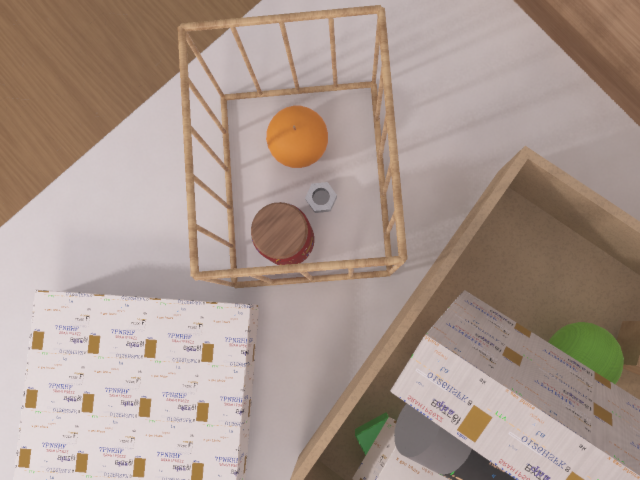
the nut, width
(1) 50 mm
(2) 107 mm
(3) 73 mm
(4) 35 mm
4
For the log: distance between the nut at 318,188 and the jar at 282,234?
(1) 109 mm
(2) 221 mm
1
